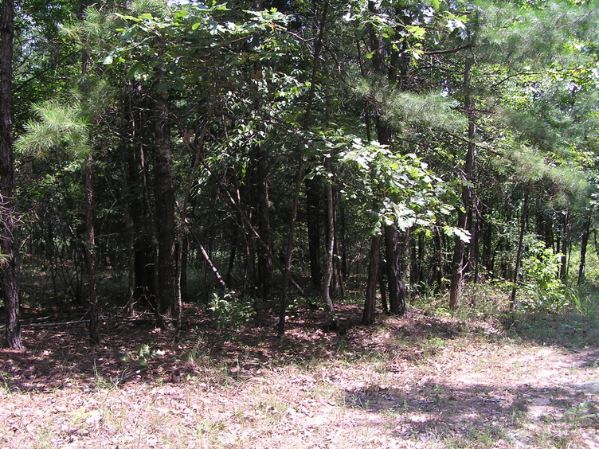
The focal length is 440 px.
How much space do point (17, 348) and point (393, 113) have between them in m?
6.09

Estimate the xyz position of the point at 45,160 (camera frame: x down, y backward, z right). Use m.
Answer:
(-0.78, -5.22, -3.08)

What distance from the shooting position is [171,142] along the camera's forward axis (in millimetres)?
9514

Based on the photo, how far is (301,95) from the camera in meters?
7.84

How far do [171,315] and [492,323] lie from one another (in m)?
5.93

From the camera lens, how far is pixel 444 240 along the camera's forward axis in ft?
49.7

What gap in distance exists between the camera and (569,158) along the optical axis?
802 cm

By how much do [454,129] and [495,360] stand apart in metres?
3.40

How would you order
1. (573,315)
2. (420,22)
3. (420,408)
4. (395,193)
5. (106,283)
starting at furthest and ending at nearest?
(106,283) > (573,315) > (420,22) > (395,193) > (420,408)

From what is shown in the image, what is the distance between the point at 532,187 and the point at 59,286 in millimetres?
12329

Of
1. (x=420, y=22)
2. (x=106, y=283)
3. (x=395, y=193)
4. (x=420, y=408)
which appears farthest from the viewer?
(x=106, y=283)

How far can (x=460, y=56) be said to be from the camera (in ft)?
24.8

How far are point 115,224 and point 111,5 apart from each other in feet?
15.0

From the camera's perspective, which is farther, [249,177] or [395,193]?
[249,177]

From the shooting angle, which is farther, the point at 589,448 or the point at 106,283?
the point at 106,283

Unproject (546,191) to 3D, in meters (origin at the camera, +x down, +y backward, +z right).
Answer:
(-0.57, -7.62, 4.28)

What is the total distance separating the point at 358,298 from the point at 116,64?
8.26 metres

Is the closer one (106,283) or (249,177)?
(249,177)

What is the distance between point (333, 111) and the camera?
810 centimetres

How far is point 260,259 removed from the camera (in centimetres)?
1099

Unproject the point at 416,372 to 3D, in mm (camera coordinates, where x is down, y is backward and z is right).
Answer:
(2029, -6010, 1600)

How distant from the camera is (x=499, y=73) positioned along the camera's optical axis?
8.40m

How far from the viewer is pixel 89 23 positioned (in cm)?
500
